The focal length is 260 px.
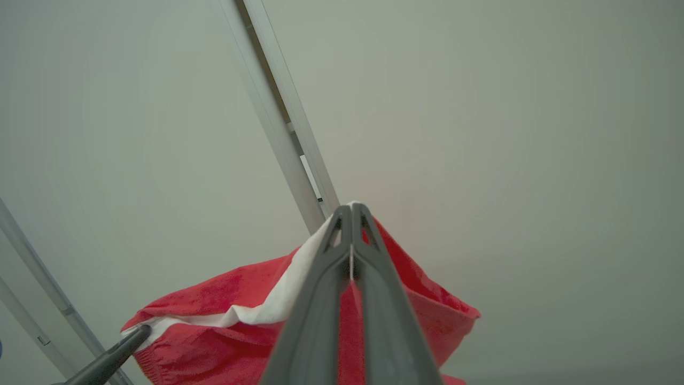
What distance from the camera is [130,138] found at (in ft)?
1.813

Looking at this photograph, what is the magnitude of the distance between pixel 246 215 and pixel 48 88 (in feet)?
1.840

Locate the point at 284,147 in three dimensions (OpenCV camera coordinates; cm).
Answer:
(-10.3, -7.8, 47.5)

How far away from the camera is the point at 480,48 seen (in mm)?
363

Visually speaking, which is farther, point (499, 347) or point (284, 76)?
point (499, 347)

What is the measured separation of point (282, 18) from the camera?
41.1 cm

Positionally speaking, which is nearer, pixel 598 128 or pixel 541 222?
pixel 598 128

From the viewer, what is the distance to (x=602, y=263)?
0.401 metres

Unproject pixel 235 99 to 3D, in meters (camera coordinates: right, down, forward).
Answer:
(-0.191, -0.163, 0.470)

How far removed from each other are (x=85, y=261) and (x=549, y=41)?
3.725ft

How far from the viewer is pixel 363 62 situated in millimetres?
403

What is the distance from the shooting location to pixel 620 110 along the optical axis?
0.344 m

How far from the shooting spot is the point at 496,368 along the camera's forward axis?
1.625ft

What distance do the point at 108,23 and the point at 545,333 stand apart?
99.6 centimetres

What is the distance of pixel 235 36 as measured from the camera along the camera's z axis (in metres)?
0.433

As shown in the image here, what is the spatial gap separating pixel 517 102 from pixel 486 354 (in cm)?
45.4

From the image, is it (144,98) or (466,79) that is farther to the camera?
(144,98)
